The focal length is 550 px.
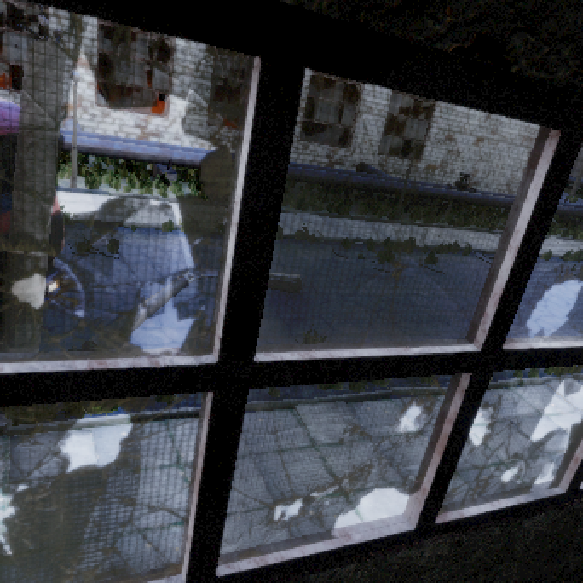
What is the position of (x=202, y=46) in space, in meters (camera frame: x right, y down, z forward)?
(-3.55, -10.03, 23.76)

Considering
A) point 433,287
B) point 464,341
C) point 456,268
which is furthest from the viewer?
point 456,268

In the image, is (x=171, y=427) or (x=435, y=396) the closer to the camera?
(x=171, y=427)

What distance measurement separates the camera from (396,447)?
8396mm

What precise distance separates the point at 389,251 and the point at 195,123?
1204cm

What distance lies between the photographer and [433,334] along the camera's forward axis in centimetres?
1280

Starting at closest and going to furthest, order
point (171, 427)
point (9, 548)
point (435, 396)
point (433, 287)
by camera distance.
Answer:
point (9, 548) < point (171, 427) < point (435, 396) < point (433, 287)

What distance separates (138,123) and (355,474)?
20358 mm

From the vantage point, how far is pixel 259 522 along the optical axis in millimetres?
6548

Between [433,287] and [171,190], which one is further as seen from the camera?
[171,190]

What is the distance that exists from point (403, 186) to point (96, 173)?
12.8 meters

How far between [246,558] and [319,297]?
11.1 metres

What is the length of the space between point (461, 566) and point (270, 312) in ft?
30.0

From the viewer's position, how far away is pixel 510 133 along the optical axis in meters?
31.4

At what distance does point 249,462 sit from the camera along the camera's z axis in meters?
7.53

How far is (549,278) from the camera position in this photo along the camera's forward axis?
19630 millimetres

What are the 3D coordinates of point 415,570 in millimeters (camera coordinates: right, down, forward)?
(757, 1697, 3148)

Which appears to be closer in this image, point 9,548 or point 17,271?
point 9,548

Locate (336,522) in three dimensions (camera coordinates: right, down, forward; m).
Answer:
(0.60, 2.95, 6.73)

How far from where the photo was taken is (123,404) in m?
8.25

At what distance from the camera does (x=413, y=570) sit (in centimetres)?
314

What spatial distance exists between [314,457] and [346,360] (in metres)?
5.96

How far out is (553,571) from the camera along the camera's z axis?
3954 mm
